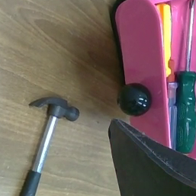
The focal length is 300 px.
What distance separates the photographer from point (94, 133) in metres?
0.41

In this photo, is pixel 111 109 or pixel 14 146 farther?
pixel 111 109

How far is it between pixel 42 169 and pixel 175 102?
162 millimetres

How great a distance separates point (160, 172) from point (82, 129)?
303 mm

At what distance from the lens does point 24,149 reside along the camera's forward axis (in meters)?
0.32

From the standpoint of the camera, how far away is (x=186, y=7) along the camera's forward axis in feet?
1.04

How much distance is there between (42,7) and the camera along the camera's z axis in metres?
0.33

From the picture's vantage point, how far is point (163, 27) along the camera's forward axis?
285mm

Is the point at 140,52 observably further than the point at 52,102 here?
No

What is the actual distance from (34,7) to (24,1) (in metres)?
0.01

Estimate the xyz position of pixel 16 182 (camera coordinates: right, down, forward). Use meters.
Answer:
(-0.087, 0.090, 0.311)

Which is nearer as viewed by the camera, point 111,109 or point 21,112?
point 21,112

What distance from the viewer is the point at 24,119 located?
314 mm

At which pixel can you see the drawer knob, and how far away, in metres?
(133, 100), 0.270 metres

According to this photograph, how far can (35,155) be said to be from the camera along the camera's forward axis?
0.33 m

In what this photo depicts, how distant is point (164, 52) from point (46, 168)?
7.29 inches

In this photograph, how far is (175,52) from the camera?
0.32m

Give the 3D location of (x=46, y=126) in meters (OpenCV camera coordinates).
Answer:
(-0.060, 0.032, 0.340)
